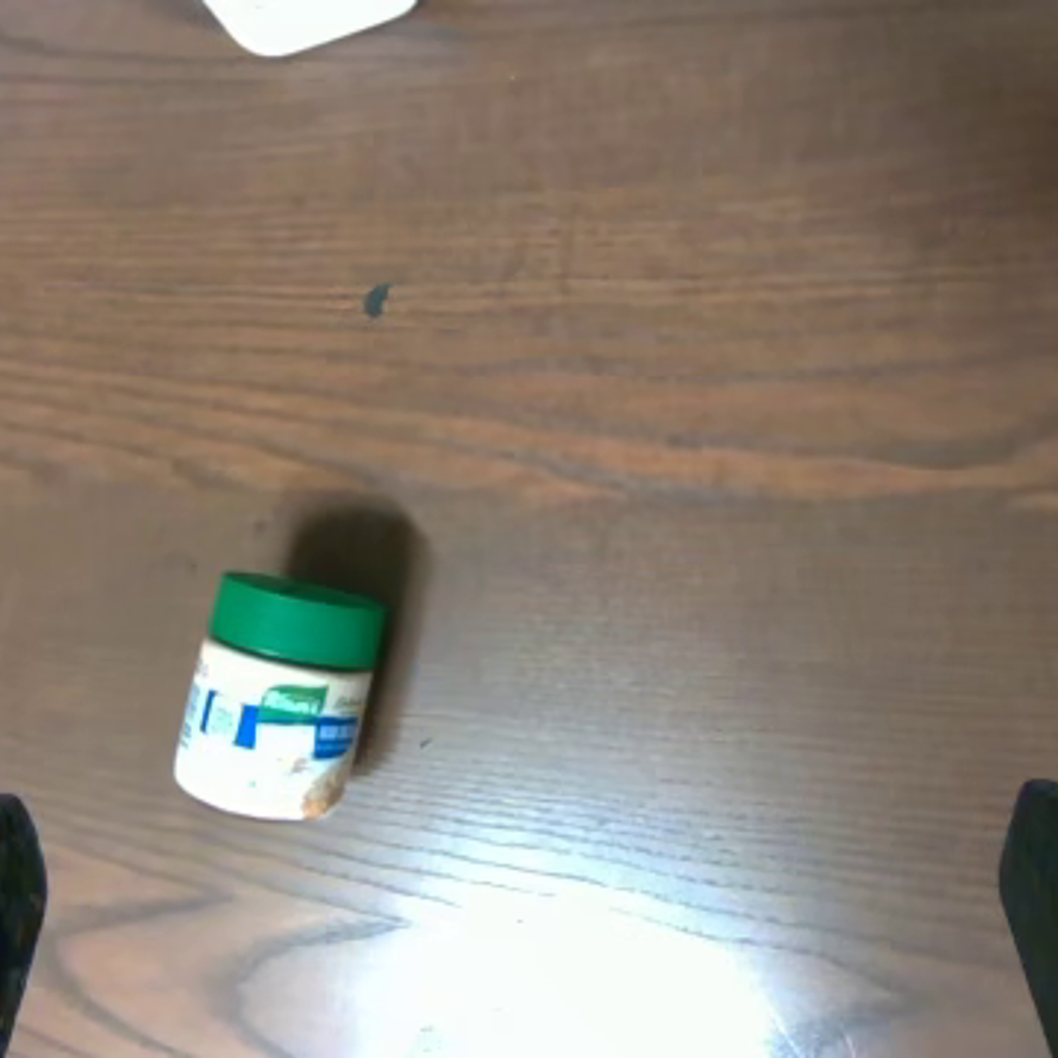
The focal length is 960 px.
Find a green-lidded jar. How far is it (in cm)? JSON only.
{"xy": [295, 633], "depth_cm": 35.0}
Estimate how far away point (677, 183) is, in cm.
38.5
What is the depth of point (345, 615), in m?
0.36
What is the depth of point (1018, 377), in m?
0.34
